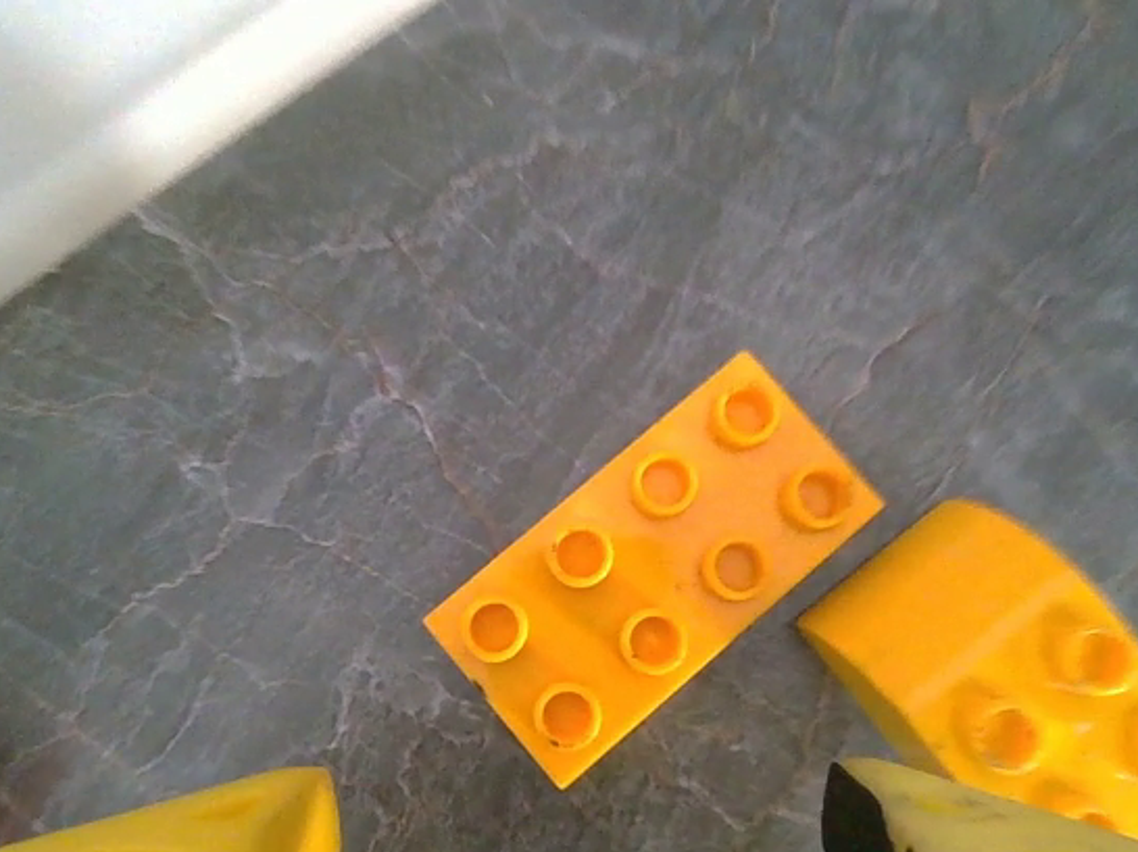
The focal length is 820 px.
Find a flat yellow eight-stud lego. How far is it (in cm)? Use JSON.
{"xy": [659, 567], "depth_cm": 12.0}
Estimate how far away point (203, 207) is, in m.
0.137
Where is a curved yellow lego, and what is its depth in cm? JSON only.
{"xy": [1022, 688], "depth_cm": 10.7}
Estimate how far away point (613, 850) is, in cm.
12.4
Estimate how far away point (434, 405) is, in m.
0.133
